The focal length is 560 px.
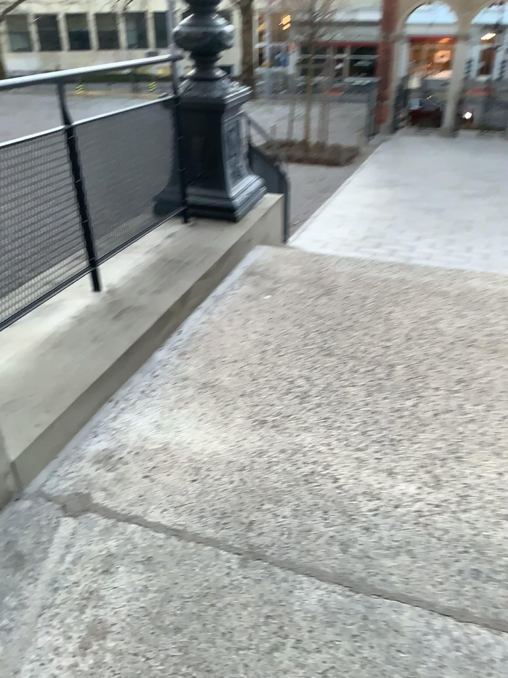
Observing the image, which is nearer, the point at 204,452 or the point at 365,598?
the point at 365,598

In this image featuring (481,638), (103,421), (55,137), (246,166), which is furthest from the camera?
(246,166)

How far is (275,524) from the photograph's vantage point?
1.75 m

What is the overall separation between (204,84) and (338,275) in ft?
4.89

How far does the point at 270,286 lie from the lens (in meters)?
3.31

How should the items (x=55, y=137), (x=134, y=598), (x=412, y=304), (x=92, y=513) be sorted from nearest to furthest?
(x=134, y=598) → (x=92, y=513) → (x=55, y=137) → (x=412, y=304)

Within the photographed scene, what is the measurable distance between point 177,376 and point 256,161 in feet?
9.60

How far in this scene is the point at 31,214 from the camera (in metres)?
2.33

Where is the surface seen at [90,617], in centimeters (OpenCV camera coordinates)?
(-43, 76, 149)

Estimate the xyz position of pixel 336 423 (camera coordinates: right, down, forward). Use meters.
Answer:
(0.32, 0.36, 2.19)

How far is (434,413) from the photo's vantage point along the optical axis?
2.23 m

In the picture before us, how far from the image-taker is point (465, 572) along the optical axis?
159 centimetres

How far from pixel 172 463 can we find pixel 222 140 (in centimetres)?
245

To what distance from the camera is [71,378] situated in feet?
7.29

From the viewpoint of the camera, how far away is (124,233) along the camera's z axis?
3.11m

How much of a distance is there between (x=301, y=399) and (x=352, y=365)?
14.1 inches

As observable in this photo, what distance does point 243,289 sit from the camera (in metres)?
3.28

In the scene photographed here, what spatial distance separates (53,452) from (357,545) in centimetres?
110

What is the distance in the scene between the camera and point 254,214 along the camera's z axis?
3.92 m

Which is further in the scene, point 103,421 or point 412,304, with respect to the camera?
point 412,304

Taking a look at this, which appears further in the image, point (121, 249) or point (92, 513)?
point (121, 249)

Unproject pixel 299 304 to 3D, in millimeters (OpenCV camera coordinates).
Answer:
(255, -150, 3100)

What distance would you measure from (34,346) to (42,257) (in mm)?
391
